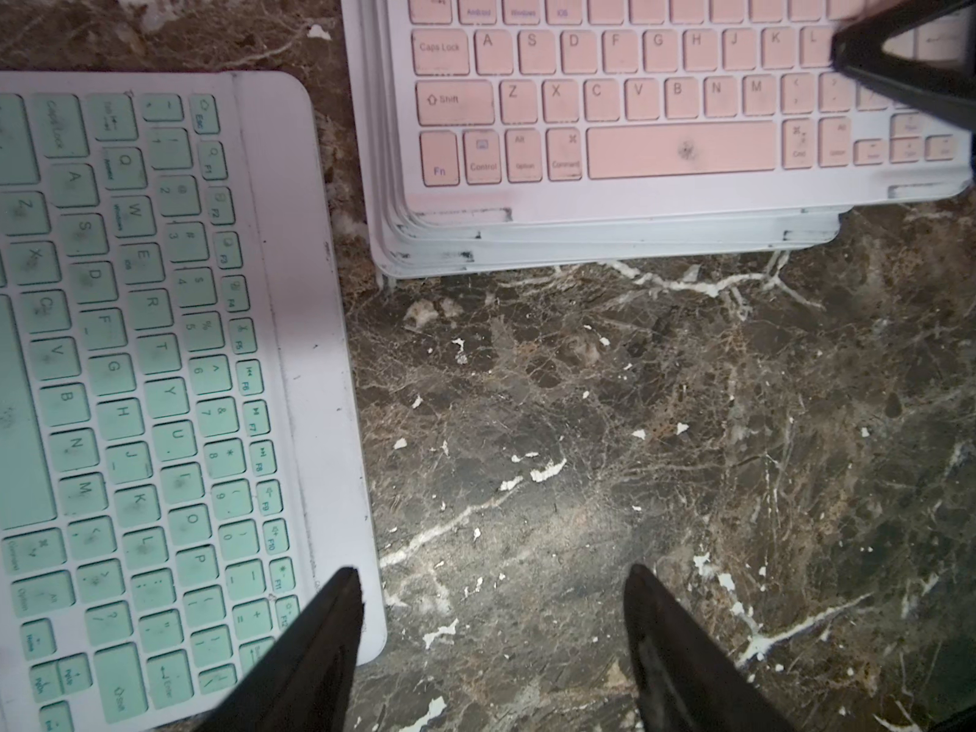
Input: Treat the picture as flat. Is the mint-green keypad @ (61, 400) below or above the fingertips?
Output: Above.
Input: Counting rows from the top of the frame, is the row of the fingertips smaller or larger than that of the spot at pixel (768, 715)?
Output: Smaller.
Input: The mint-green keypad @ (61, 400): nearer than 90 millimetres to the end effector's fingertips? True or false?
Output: False.
